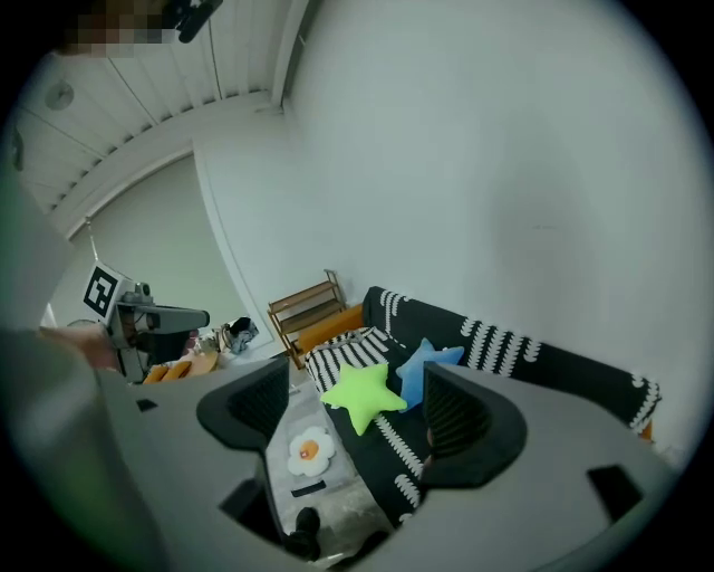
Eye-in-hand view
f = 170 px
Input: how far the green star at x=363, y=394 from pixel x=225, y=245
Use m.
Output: Approximately 1.695 meters.
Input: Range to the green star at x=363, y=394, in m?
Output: Approximately 0.629 meters.
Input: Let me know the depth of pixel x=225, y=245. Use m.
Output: Approximately 1.389 meters.
